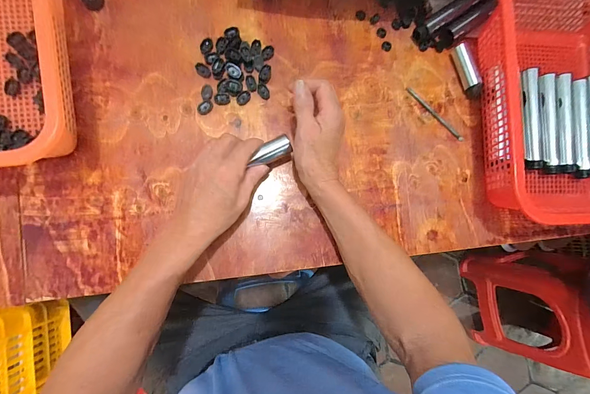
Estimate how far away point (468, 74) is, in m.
0.44
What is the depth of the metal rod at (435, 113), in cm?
45.0
